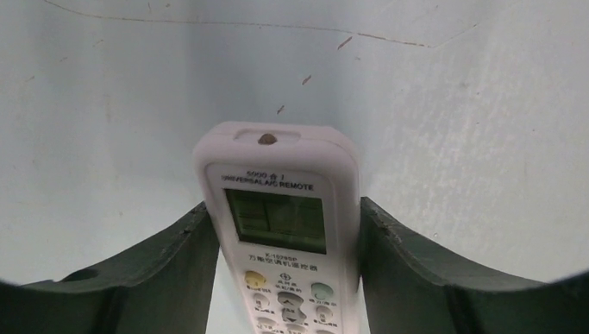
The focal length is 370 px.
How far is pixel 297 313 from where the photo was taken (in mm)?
145

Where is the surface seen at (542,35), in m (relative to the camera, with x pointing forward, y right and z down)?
(0.130, 0.087, -0.046)

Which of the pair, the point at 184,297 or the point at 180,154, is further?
the point at 180,154

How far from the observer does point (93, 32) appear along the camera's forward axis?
0.463ft

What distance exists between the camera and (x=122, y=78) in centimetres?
14.7

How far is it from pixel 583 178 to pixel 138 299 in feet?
0.549

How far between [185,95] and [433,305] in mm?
118

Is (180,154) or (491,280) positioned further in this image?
(180,154)

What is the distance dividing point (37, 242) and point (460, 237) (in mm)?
202

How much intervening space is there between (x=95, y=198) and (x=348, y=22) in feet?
0.445

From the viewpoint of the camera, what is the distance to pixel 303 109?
0.147 m

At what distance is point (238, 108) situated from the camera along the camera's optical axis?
0.487ft

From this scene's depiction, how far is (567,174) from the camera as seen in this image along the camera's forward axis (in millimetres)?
149

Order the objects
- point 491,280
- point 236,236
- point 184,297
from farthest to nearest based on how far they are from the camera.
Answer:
point 236,236, point 184,297, point 491,280

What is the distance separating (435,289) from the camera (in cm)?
7.0

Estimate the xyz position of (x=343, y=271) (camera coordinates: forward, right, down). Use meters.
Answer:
(0.126, 0.017, 0.035)

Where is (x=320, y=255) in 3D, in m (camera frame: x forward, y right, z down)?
(0.123, 0.008, 0.029)

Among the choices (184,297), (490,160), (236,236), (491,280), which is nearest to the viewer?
(491,280)

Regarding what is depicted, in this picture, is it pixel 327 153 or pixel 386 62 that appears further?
pixel 386 62

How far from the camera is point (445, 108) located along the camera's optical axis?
0.467ft

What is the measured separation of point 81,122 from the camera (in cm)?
15.6

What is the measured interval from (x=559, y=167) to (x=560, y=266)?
49mm

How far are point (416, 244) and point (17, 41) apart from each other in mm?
165
